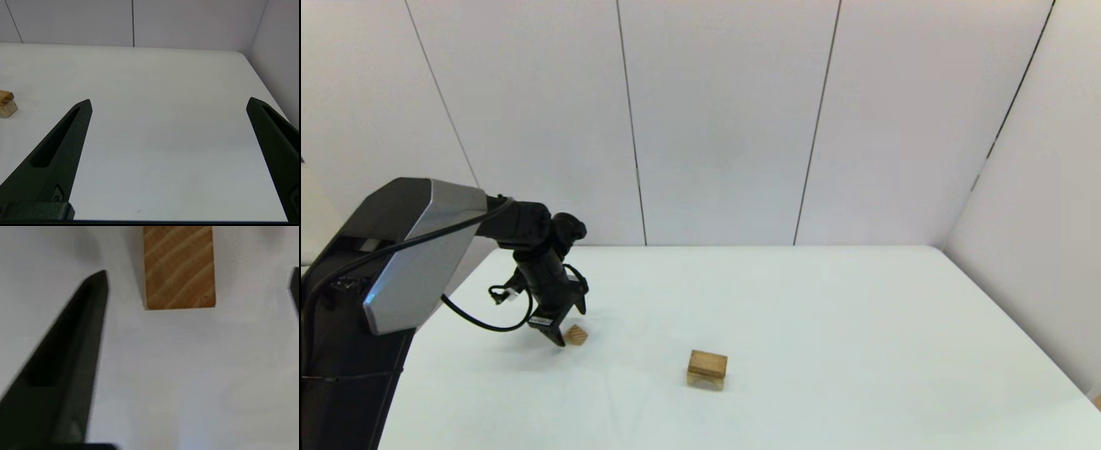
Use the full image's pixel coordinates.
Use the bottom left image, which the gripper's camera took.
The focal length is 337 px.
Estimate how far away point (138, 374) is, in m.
0.188
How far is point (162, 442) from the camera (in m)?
0.248
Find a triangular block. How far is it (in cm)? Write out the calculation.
Position in the image: (179, 259)
Opposite edges: (143, 261), (213, 258)
Size in the image = √((213 − 143)² + (261 − 258)²) = 70 px
Real size ≈ 2.6 cm
Depth = focal length × real size / size in the image = 337 × 2.6 / 70 = 12.5 cm
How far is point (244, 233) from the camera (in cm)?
13.4
